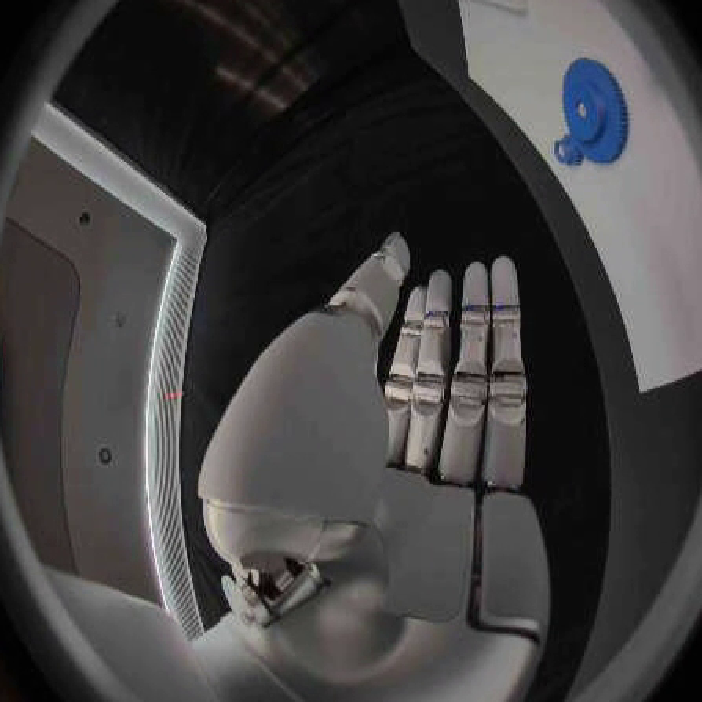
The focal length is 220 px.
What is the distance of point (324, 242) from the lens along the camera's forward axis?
0.80 metres

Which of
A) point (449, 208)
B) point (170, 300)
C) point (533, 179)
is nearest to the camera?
point (533, 179)

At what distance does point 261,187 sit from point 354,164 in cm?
69.6

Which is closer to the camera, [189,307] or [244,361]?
[244,361]

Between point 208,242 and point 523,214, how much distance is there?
6.283ft

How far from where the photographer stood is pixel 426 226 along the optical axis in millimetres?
623

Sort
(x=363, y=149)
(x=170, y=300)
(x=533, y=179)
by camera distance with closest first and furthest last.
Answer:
1. (x=533, y=179)
2. (x=363, y=149)
3. (x=170, y=300)

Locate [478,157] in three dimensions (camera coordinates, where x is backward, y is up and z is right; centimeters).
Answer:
(-57.2, 56.9, 46.3)

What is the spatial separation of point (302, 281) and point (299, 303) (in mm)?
76

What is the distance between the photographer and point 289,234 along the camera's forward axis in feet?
2.99

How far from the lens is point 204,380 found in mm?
1028

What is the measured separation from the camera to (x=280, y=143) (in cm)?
115.9

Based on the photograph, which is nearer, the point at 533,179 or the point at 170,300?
the point at 533,179

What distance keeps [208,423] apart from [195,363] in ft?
1.15

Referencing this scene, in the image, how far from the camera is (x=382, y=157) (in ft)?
2.50

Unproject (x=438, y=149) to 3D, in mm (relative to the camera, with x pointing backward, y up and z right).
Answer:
(-649, 632, 340)

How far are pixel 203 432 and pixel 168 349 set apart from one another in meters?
0.56

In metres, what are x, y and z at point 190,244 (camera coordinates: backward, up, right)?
(-1.305, 0.646, -1.243)

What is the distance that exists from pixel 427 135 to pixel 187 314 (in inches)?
64.95

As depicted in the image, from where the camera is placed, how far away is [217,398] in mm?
945

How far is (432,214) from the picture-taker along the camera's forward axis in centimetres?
62.1

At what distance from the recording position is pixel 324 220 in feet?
2.72

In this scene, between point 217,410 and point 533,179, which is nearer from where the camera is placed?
point 533,179
